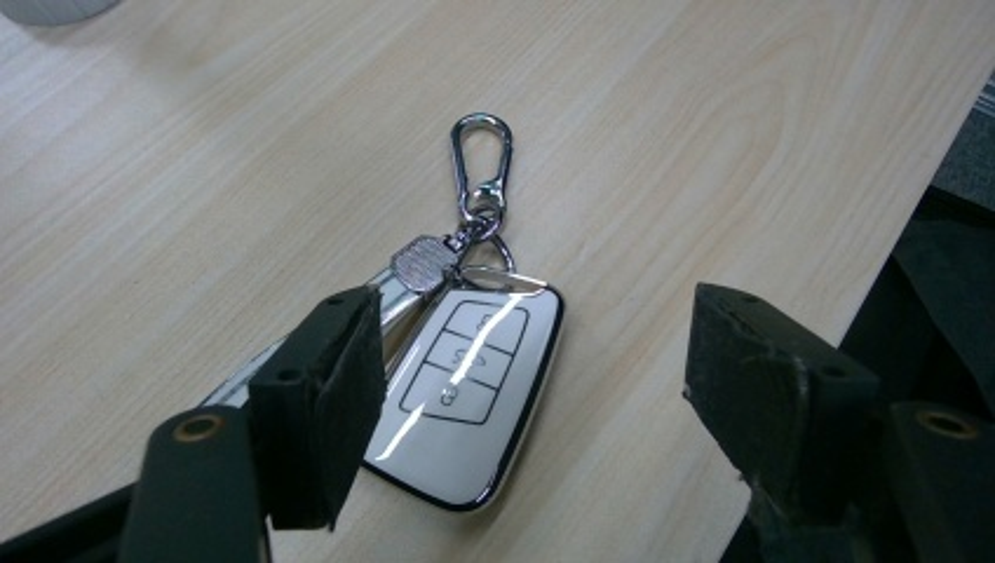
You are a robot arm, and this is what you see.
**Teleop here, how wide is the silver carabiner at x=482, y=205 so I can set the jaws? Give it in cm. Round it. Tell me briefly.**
Measured across, the silver carabiner at x=482, y=205 comes to 2 centimeters.

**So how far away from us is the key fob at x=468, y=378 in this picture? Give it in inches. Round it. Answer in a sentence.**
The distance between the lens and the key fob at x=468, y=378 is 5 inches.

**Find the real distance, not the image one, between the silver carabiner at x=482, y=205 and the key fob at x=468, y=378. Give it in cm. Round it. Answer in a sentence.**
Measured in 3D, the distance from the silver carabiner at x=482, y=205 to the key fob at x=468, y=378 is 6 centimeters.

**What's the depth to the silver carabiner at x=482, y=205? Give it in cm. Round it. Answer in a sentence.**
Relative to the camera, the silver carabiner at x=482, y=205 sits at a depth of 17 centimeters.

